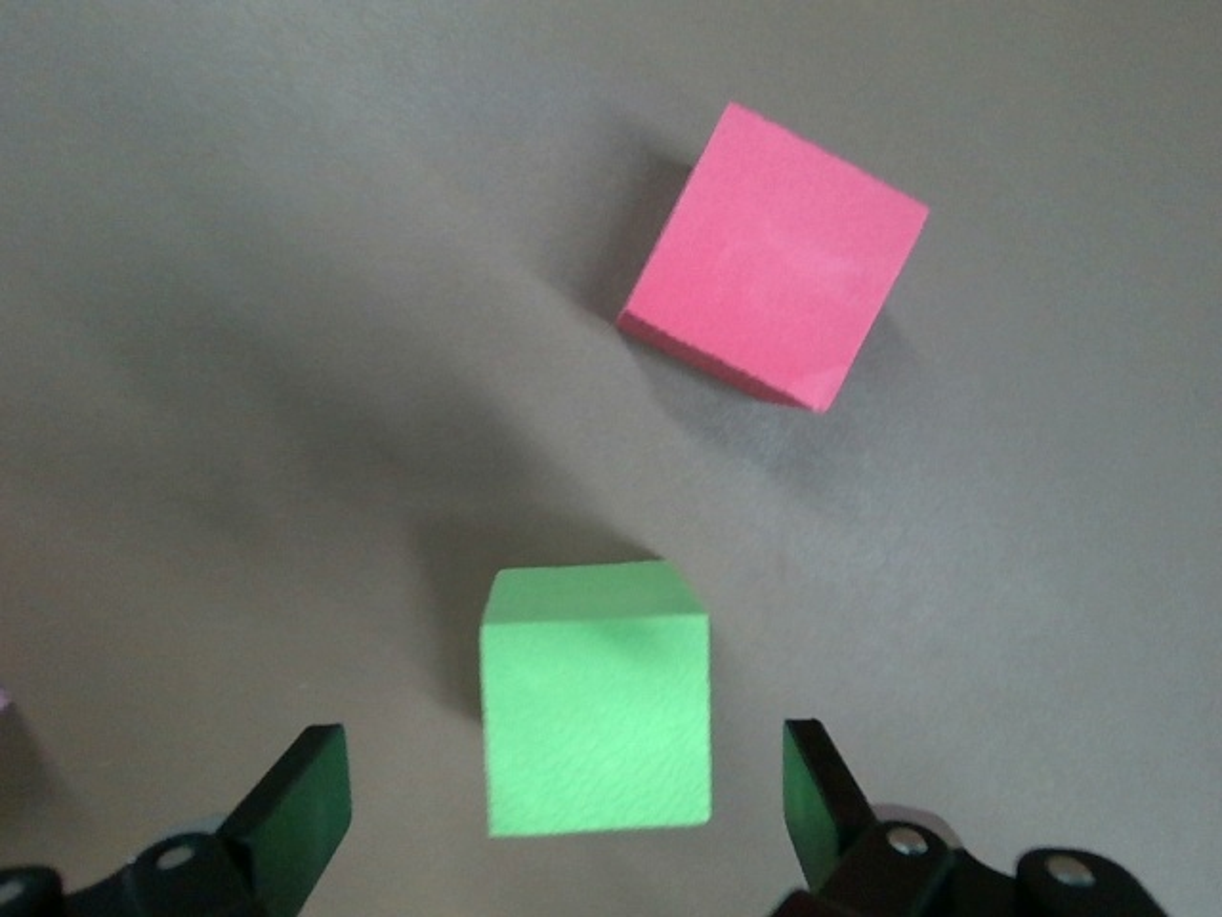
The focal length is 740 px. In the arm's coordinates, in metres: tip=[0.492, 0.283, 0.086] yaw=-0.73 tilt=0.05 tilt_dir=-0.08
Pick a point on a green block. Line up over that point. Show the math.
Green block: at (592, 650)
Spot straight below the gripper: (569, 673)
Offset right in the picture ≈ 0.007 m
Offset up in the picture ≈ 0.006 m
Picture right, in the arm's axes = (cos(yaw), sin(yaw)) = (cos(-0.73), sin(-0.73)) = (0.745, -0.667)
Picture up, in the arm's axes = (-sin(yaw), cos(yaw)) = (0.667, 0.745)
Move = offset right · picture right + offset up · picture up = 0.007 · (0.745, -0.667) + 0.006 · (0.667, 0.745) = (0.009, 0.000) m
Goal = tip + move = (0.492, 0.283) + (0.009, 0.000) = (0.501, 0.283) m
Distance to move = √(0.009² + 0.000²) = 0.009 m
Already lined up (within 0.02 m)? 0.009 < 0.02, so yes
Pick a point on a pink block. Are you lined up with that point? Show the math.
Pink block: at (783, 249)
Spot straight below the gripper: (569, 673)
Offset right in the picture ≈ 0.058 m
Offset up in the picture ≈ 0.111 m
Picture right, in the arm's axes = (cos(yaw), sin(yaw)) = (cos(-0.73), sin(-0.73)) = (0.745, -0.667)
Picture up, in the arm's axes = (-sin(yaw), cos(yaw)) = (0.667, 0.745)
Move = offset right · picture right + offset up · picture up = 0.058 · (0.745, -0.667) + 0.111 · (0.667, 0.745) = (0.117, 0.044) m
Goal = tip + move = (0.492, 0.283) + (0.117, 0.044) = (0.609, 0.327) m
Distance to move = √(0.117² + 0.044²) = 0.125 m
Lined up (within 0.02 m)? 0.125 ≥ 0.02, so no
